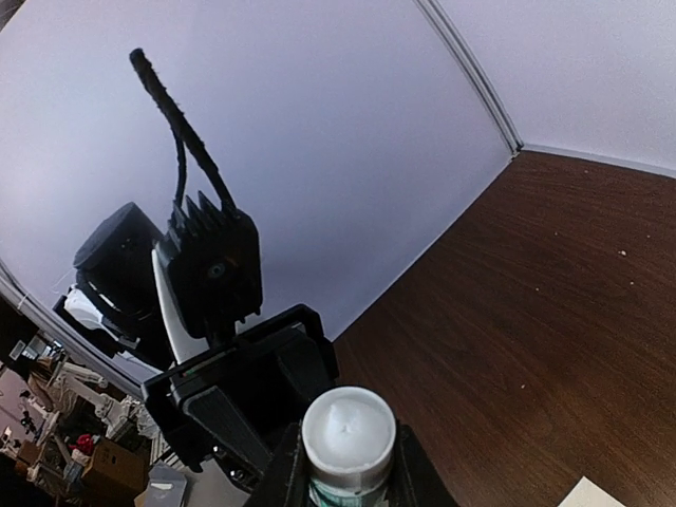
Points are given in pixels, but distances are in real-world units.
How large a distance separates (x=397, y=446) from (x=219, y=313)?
85 mm

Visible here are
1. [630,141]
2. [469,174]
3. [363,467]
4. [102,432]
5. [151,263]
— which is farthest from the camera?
[102,432]

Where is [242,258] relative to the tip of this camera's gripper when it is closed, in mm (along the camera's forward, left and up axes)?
(34, 38, 52)

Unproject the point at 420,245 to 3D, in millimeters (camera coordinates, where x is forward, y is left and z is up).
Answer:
(746, -165, 12)

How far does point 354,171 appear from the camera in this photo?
0.685 metres

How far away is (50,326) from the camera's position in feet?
1.816

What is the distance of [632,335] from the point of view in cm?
32.3

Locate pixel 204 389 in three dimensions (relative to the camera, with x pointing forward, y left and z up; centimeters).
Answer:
(14.1, 6.1, -6.0)

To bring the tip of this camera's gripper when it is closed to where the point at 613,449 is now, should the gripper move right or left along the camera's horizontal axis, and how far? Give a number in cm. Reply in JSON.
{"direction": "right", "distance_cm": 28.0}

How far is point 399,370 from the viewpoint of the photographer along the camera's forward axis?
1.802 feet

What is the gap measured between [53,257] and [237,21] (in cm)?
55.8

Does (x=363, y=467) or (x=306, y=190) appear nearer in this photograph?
(x=363, y=467)

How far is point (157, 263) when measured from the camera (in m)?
0.115

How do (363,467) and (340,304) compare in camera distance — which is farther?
(340,304)

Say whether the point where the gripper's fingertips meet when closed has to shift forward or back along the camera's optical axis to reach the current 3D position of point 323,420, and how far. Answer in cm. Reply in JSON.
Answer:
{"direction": "back", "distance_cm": 2.0}

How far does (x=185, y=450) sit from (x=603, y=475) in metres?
0.381

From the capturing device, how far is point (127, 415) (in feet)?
3.549

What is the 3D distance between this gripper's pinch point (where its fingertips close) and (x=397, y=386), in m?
0.471

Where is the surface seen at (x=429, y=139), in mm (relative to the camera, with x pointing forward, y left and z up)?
(717, -182, 234)

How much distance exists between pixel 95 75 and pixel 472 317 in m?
0.756

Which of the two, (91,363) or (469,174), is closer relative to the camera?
(91,363)

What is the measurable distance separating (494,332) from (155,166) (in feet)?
2.016

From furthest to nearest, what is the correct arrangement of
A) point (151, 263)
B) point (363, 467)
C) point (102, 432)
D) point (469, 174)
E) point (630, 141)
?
point (102, 432)
point (469, 174)
point (630, 141)
point (151, 263)
point (363, 467)

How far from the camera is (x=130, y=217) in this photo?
0.184 metres

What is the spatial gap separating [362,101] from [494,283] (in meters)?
0.410

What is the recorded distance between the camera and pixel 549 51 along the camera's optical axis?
0.485 meters

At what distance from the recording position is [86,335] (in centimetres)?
38.8
